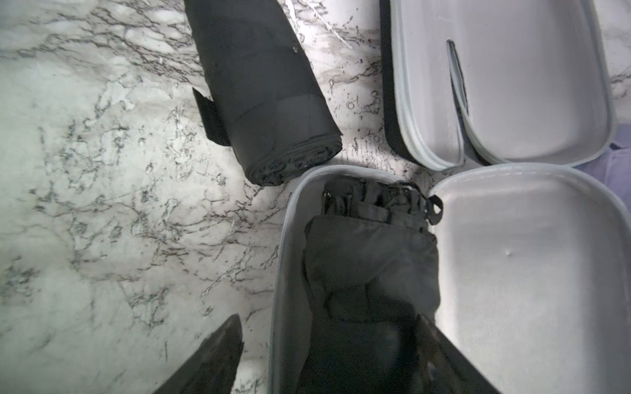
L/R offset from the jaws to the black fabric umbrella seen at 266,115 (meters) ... 0.03 left
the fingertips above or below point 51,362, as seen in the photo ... above
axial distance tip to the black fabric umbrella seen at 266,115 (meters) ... 0.06
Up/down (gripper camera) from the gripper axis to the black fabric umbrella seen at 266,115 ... up
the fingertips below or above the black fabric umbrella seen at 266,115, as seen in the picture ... below
